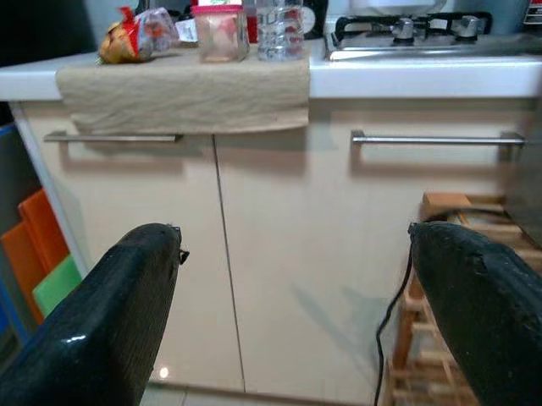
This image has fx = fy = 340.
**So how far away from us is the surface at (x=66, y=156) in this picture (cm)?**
Close to 52.7 cm.

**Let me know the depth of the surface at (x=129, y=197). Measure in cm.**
Roughly 54.4 cm.

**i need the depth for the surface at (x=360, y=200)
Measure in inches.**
It's 19.1 in away.

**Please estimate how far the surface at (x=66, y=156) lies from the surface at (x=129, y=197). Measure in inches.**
Roughly 4.4 in in a straight line.

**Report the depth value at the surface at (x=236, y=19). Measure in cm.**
About 43.1 cm from the camera.

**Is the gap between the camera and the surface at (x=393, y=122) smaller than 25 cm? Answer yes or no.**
No

